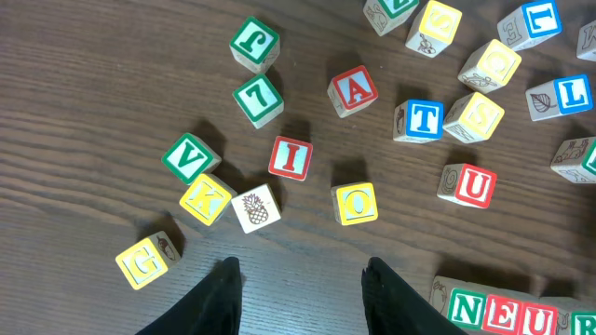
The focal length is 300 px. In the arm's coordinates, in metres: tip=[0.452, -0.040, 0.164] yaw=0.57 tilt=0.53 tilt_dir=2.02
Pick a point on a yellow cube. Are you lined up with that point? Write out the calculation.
Yellow cube: at (208, 196)
Where the gripper would land: (284, 219)
Error right in the image ≈ -0.059 m
Error up in the image ≈ 0.020 m
Image right, in the arm's axes = (cos(yaw), sin(yaw)) = (cos(0.57), sin(0.57)) = (0.842, 0.540)
Image up, in the arm's axes = (-sin(yaw), cos(yaw)) = (-0.540, 0.842)
Move = error right * image right + error up * image up = -0.059 * (0.842, 0.540) + 0.020 * (-0.540, 0.842) = (-0.060, -0.015) m
Goal = tip + move = (0.452, -0.040) + (-0.060, -0.015) = (0.392, -0.055) m
Length of the move = sqrt((-0.060)^2 + (-0.015)^2) = 0.062 m
Lined up (within 0.02 m)? 0.062 >= 0.02, so no
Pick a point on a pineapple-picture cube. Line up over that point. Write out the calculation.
Pineapple-picture cube: at (255, 205)
Where the gripper would land: (284, 219)
Error right in the image ≈ -0.024 m
Error up in the image ≈ 0.015 m
Image right, in the arm's axes = (cos(yaw), sin(yaw)) = (cos(0.57), sin(0.57)) = (0.842, 0.540)
Image up, in the arm's axes = (-sin(yaw), cos(yaw)) = (-0.540, 0.842)
Move = error right * image right + error up * image up = -0.024 * (0.842, 0.540) + 0.015 * (-0.540, 0.842) = (-0.028, 0.000) m
Goal = tip + move = (0.452, -0.040) + (-0.028, 0.000) = (0.424, -0.040) m
Length of the move = sqrt((-0.028)^2 + 0.000^2) = 0.028 m
Lined up before moving (within 0.02 m)? 0.028 >= 0.02, so no
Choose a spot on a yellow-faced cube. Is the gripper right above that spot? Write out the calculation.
Yellow-faced cube: at (152, 256)
Where the gripper would land: (284, 219)
Error right in the image ≈ -0.102 m
Error up in the image ≈ -0.025 m
Image right, in the arm's axes = (cos(yaw), sin(yaw)) = (cos(0.57), sin(0.57)) = (0.842, 0.540)
Image up, in the arm's axes = (-sin(yaw), cos(yaw)) = (-0.540, 0.842)
Move = error right * image right + error up * image up = -0.102 * (0.842, 0.540) + (-0.025) * (-0.540, 0.842) = (-0.072, -0.076) m
Goal = tip + move = (0.452, -0.040) + (-0.072, -0.076) = (0.380, -0.116) m
Length of the move = sqrt((-0.072)^2 + (-0.076)^2) = 0.105 m
Lined up (within 0.02 m)? 0.105 >= 0.02, so no
